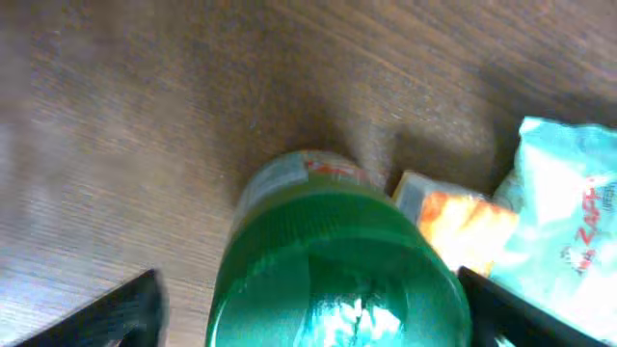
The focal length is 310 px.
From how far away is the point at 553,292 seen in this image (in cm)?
12.7

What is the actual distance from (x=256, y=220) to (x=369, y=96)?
87 mm

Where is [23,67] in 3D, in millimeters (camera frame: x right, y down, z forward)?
(-118, -44, 128)

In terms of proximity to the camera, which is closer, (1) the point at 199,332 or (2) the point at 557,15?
(2) the point at 557,15

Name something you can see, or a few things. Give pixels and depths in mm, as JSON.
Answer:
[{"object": "green plastic bottle", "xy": [328, 260], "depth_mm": 68}]

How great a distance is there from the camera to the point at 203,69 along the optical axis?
5.30 inches

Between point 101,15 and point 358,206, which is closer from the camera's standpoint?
point 358,206

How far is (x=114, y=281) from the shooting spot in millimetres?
158

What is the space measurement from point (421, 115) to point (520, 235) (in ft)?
0.224

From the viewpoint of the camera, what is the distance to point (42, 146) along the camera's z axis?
13.7 centimetres

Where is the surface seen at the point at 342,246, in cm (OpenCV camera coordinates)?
(0.7, 1.5, 6.7)

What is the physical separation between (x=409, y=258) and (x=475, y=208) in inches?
3.01

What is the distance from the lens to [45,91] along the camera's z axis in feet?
0.429

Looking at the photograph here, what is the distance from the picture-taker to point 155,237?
154 millimetres

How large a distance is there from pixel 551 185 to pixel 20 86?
223 mm

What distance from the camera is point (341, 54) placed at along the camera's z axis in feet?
0.453

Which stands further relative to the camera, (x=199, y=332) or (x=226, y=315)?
(x=199, y=332)

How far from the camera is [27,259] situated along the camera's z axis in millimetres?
151
